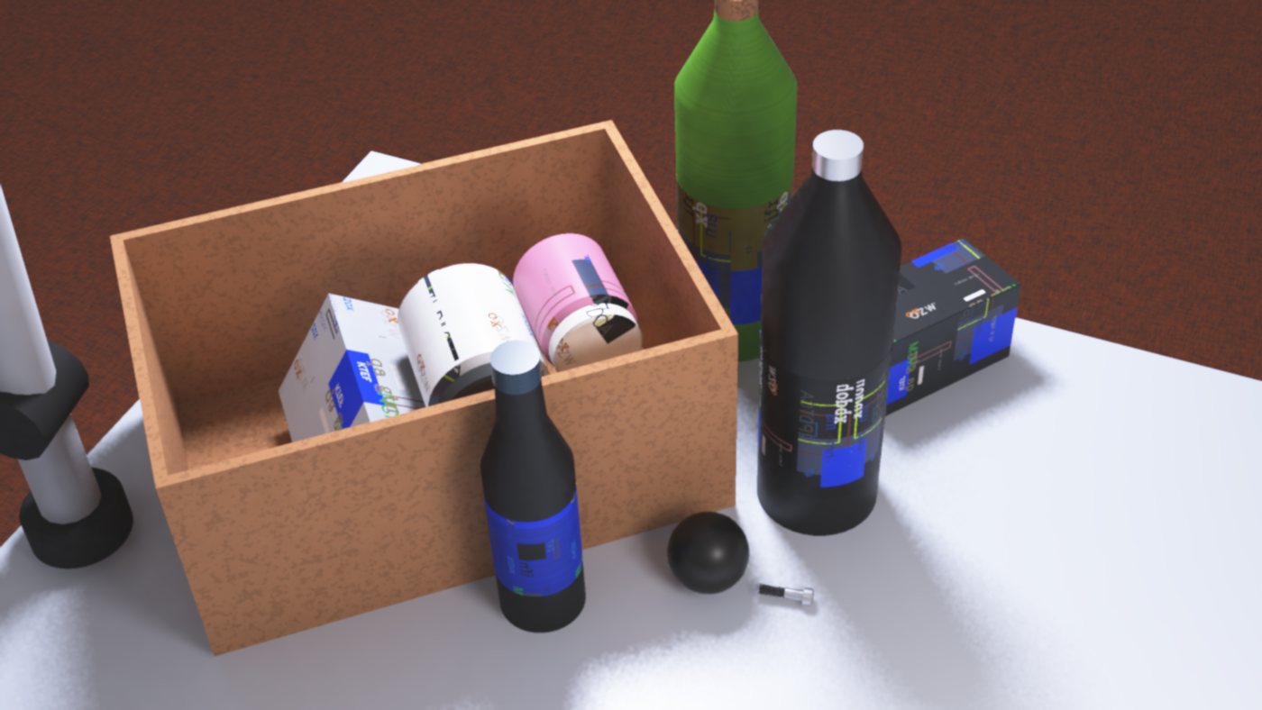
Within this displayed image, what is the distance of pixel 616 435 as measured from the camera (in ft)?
3.621

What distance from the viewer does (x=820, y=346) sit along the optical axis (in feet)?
3.431

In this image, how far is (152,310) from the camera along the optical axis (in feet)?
4.010

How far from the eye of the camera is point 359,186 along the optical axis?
3.976 feet

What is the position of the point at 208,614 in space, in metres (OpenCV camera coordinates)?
(-0.279, 0.172, 1.085)

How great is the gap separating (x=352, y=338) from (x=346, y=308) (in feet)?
0.116

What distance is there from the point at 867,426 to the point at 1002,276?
0.718 ft

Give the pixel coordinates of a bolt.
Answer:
(789, 593)

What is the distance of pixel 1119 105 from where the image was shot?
2.705 m

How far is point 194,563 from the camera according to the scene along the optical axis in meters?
1.050

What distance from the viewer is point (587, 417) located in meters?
1.083

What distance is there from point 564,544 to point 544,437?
91 millimetres

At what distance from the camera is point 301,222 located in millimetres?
1215

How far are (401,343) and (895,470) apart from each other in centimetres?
37.5

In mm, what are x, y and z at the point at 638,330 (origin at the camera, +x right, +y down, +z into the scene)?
(5, -17, 1116)

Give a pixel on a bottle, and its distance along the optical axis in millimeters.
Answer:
[531,499], 1025 millimeters

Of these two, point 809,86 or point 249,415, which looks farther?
point 809,86

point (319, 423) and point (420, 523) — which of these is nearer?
point (420, 523)
